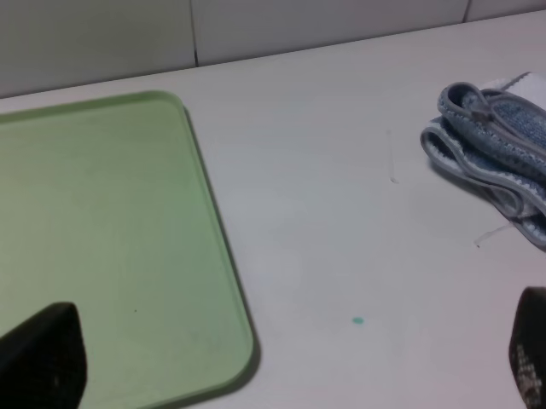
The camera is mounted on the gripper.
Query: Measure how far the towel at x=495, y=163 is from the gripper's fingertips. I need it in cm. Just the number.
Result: 43.8
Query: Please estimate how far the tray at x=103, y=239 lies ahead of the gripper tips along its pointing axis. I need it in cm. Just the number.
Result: 32.8
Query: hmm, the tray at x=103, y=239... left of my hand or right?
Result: left
